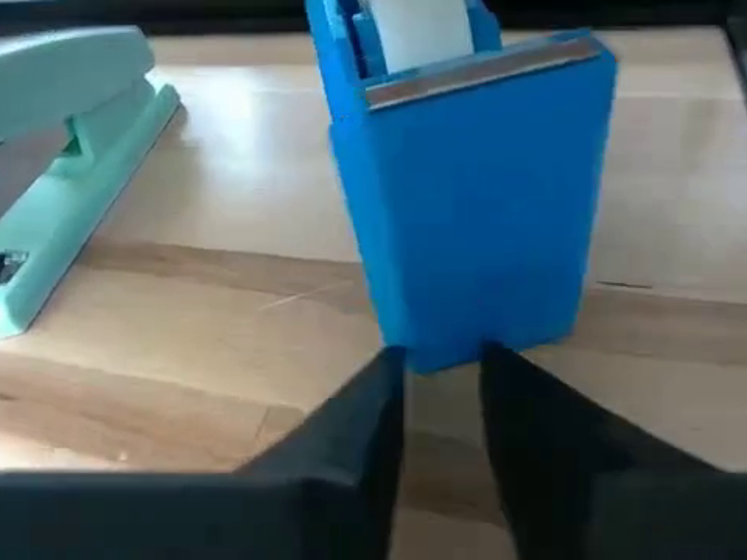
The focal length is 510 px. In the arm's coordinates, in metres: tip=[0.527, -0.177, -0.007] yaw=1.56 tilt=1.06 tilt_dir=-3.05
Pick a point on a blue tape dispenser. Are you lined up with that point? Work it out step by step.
Blue tape dispenser: pixel (473, 185)
Going straight down, the gripper lands at: (451, 365)
Offset right in the picture ≈ 0.009 m
Offset up in the picture ≈ 0.010 m
Picture right, in the arm's axes = (cos(yaw), sin(yaw)) = (cos(1.56), sin(1.56)) = (0.011, 1.000)
Picture up, in the arm's axes = (-sin(yaw), cos(yaw)) = (-1.000, 0.011)
Move = offset right × picture right + offset up × picture up = 0.009 × (0.011, 1.000) + 0.010 × (-1.000, 0.011) = (-0.010, 0.009) m
New position = tip + move = (0.527, -0.177) + (-0.010, 0.009) = (0.517, -0.168) m
Length of the move = √((-0.010)² + 0.009²) = 0.013 m
Lined up (within 0.02 m)? 0.013 < 0.02, so yes
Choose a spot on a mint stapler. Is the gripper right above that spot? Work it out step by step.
Mint stapler: pixel (31, 171)
Going straight down, the gripper lands at: (451, 365)
Offset right in the picture ≈ -0.118 m
Offset up in the picture ≈ 0.063 m
Picture right, in the arm's axes = (cos(yaw), sin(yaw)) = (cos(1.56), sin(1.56)) = (0.011, 1.000)
Picture up, in the arm's axes = (-sin(yaw), cos(yaw)) = (-1.000, 0.011)
Move = offset right × picture right + offset up × picture up = -0.118 × (0.011, 1.000) + 0.063 × (-1.000, 0.011) = (-0.064, -0.117) m
New position = tip + move = (0.527, -0.177) + (-0.064, -0.117) = (0.463, -0.294) m
Length of the move = √((-0.064)² + (-0.117)²) = 0.133 m
Lined up (within 0.02 m)? 0.133 ≥ 0.02, so no
